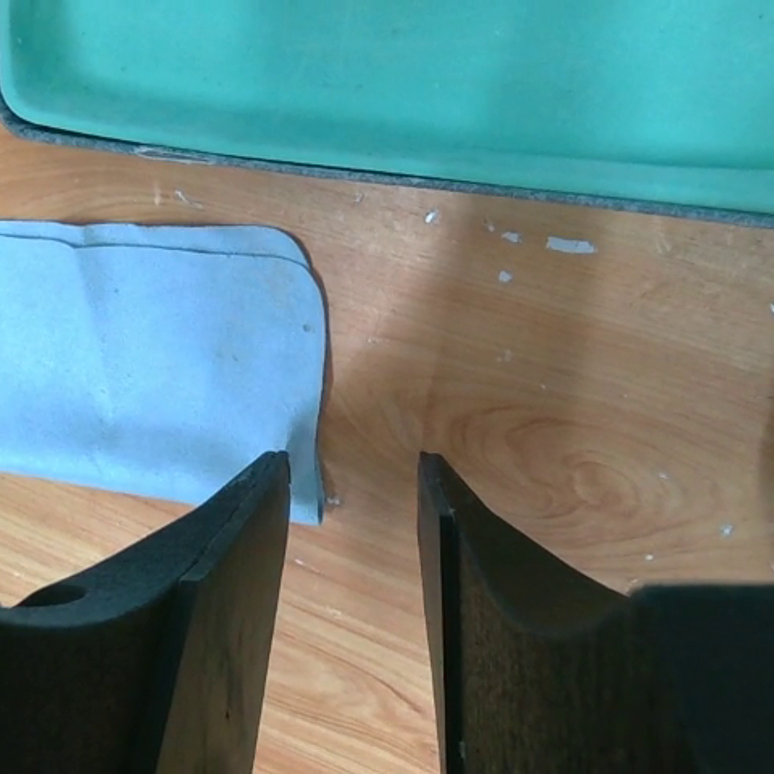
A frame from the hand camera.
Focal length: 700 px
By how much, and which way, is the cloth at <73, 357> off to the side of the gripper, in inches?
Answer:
From here, 2.7 inches to the left.
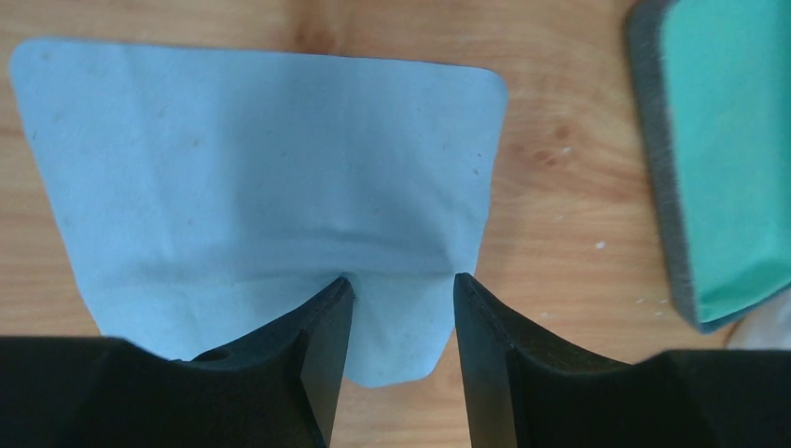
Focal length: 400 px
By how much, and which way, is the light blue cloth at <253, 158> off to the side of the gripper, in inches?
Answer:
From here, 1.8 inches to the left.
